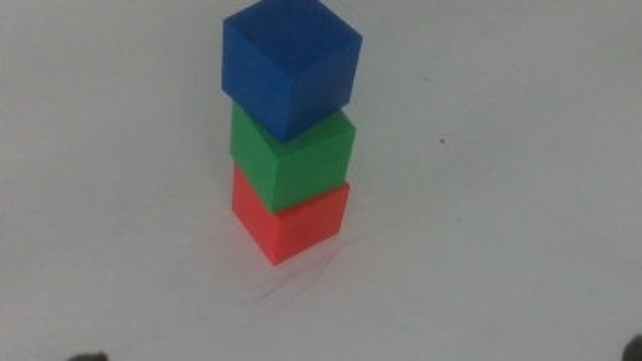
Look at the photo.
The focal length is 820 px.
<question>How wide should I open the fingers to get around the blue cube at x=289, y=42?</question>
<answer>0.074 m.</answer>
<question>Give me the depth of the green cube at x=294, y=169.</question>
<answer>0.447 m.</answer>
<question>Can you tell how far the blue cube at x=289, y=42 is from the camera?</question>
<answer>0.397 m.</answer>
